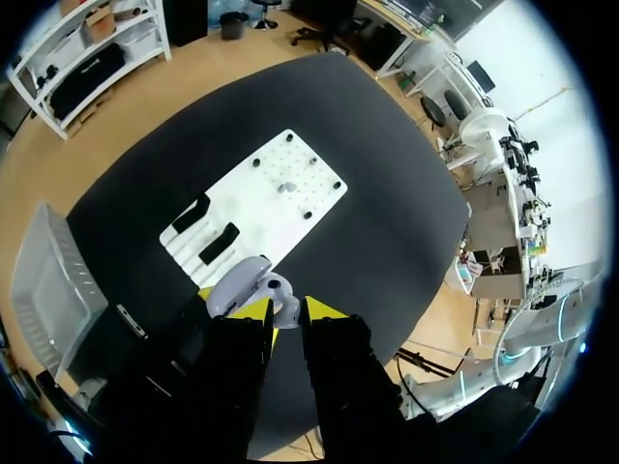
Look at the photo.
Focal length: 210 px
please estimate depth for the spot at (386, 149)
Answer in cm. approx. 42.0 cm
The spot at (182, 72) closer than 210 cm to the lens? yes
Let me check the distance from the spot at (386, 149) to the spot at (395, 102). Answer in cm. approx. 21.2 cm
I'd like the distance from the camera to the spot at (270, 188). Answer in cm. approx. 32.6 cm
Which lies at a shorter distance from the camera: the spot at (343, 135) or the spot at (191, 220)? the spot at (191, 220)
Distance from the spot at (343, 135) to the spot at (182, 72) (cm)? approx. 158.5 cm
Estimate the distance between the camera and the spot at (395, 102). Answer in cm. approx. 47.5 cm
